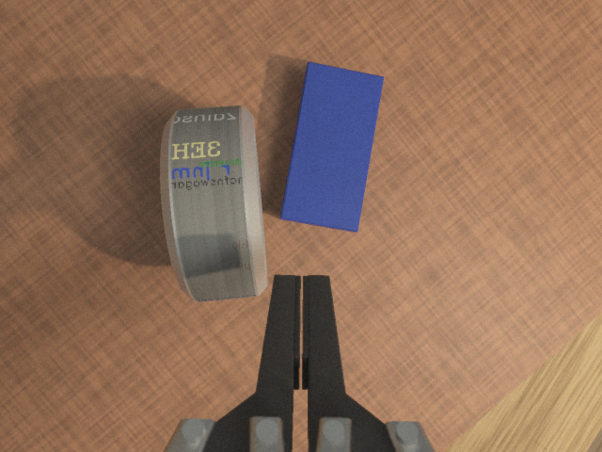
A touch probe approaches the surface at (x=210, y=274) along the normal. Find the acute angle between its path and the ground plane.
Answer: Around 48°.
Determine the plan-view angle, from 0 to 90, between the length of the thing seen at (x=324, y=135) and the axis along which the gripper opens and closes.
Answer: Around 81°.
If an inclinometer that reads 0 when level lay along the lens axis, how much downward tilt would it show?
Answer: Around 86°.
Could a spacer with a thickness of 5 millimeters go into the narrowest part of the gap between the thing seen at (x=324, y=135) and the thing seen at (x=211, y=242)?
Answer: Yep.
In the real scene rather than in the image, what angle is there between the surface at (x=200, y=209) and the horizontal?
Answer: Around 3°.
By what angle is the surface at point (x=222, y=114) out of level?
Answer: Around 54°.
